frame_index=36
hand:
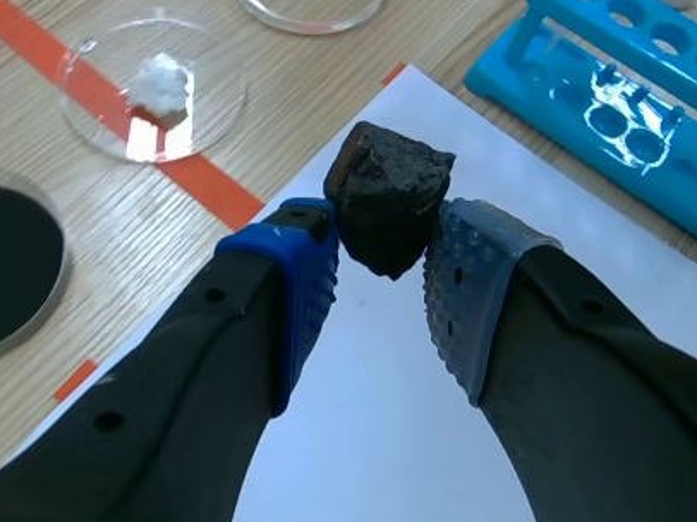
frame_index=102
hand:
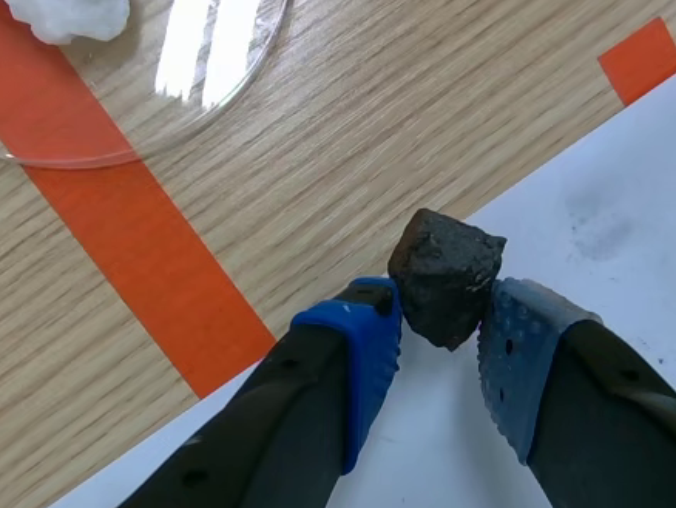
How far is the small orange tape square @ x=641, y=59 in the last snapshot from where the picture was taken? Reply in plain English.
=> In camera coordinates, the small orange tape square @ x=641, y=59 in the last snapshot has a depth of 140 millimetres.
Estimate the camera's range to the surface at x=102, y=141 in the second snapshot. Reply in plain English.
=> The surface at x=102, y=141 in the second snapshot has a depth from the camera of 127 millimetres.
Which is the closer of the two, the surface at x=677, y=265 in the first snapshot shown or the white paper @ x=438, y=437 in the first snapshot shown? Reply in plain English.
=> Looking at the surface at x=677, y=265 in the first snapshot shown and the white paper @ x=438, y=437 in the first snapshot shown, what sits nearer the lens is the white paper @ x=438, y=437 in the first snapshot shown.
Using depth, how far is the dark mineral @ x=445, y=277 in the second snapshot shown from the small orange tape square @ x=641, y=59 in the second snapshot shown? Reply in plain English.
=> The segment joining the dark mineral @ x=445, y=277 in the second snapshot shown and the small orange tape square @ x=641, y=59 in the second snapshot shown has a length of 70 millimetres.
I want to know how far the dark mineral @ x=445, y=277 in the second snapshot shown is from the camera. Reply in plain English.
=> The dark mineral @ x=445, y=277 in the second snapshot shown appears at a camera distance of 130 millimetres.
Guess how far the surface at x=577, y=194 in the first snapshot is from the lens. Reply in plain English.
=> In camera coordinates, the surface at x=577, y=194 in the first snapshot has a depth of 339 millimetres.
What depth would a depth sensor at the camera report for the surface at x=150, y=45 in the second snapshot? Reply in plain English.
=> The estimated depth of the surface at x=150, y=45 in the second snapshot from the camera is 129 millimetres.
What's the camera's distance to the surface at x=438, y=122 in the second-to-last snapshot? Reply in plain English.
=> The surface at x=438, y=122 in the second-to-last snapshot lies at roughly 344 millimetres from the camera.
